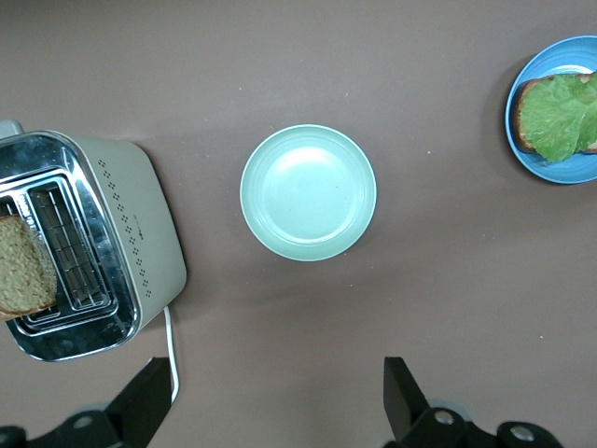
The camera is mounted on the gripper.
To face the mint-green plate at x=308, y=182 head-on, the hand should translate 2.0 cm right and 9.7 cm up.
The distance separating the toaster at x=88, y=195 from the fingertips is 31.4 cm.
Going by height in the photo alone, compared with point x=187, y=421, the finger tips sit higher.
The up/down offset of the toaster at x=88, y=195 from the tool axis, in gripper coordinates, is 7.7 cm up.
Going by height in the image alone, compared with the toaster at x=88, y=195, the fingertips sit lower.
